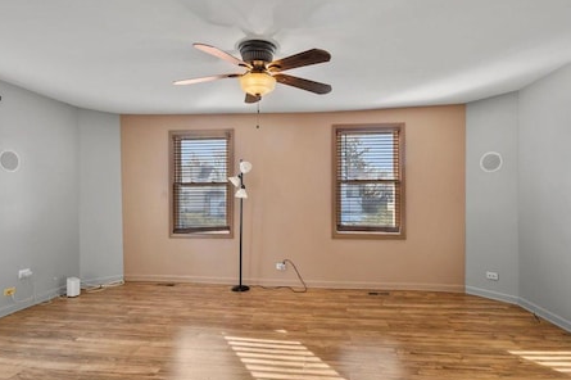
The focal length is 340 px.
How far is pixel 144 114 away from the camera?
16.7ft

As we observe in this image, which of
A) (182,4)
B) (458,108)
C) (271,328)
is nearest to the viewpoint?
(182,4)

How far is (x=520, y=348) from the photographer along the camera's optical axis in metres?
2.90

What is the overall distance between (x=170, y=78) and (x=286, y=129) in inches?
75.4

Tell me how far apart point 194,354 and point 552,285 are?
12.0 feet

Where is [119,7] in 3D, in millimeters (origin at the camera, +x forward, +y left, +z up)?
(2201, 1069, 1175)

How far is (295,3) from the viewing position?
2144mm

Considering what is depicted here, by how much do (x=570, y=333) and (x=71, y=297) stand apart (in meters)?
5.69

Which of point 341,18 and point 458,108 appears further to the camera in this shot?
point 458,108

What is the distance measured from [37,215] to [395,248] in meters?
4.73

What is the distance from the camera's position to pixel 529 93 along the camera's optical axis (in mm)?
3880

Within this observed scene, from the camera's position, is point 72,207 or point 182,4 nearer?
point 182,4

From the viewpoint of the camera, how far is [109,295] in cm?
444

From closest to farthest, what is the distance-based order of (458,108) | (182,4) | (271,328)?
1. (182,4)
2. (271,328)
3. (458,108)

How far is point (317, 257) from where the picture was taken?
16.1 feet

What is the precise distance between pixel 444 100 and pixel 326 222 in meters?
2.24

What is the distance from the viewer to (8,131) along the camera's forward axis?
3.85 m

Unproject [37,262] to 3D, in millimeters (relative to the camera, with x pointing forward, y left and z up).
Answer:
(4190, 3113, -917)

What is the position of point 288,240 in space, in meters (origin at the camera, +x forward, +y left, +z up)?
(4.95, -0.03, -0.76)

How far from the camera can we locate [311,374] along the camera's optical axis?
97.6 inches

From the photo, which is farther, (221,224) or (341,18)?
(221,224)

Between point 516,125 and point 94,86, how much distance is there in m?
4.98

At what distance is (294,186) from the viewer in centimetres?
496
